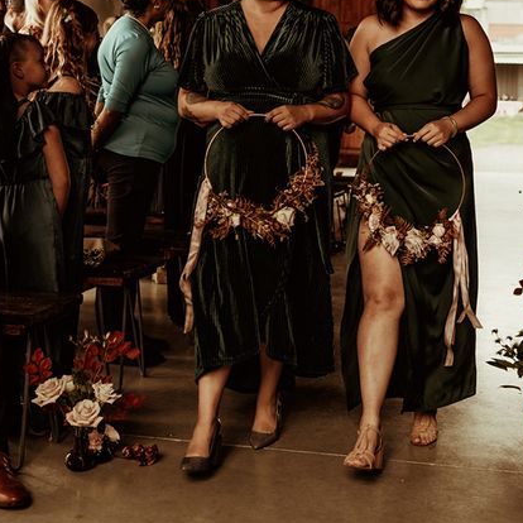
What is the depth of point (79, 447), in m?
3.389
